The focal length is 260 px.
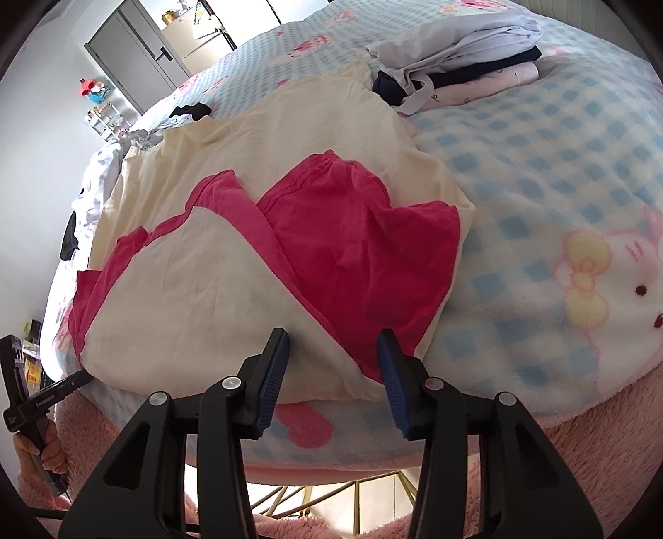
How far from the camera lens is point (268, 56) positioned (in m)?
0.585

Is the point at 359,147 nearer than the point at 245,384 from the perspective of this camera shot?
No

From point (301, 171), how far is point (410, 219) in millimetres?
92

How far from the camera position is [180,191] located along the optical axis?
291 millimetres

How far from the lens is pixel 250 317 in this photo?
0.451ft

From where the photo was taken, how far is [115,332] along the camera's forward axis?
182 millimetres

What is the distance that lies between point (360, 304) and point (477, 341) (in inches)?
2.37

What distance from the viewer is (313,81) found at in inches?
13.05

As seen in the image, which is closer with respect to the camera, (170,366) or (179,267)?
(170,366)

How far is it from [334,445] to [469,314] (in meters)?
0.096

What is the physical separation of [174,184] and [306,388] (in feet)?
1.142

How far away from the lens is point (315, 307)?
127 mm

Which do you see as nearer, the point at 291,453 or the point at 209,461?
the point at 209,461

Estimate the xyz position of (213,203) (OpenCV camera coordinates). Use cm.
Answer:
(-10.2, -5.9, 20.3)

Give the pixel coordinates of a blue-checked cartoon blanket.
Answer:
(559, 198)

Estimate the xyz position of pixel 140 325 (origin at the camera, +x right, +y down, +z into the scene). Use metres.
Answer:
(-0.169, 0.049, 0.177)

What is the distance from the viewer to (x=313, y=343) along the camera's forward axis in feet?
0.380

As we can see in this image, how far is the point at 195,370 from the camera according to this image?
0.443 ft
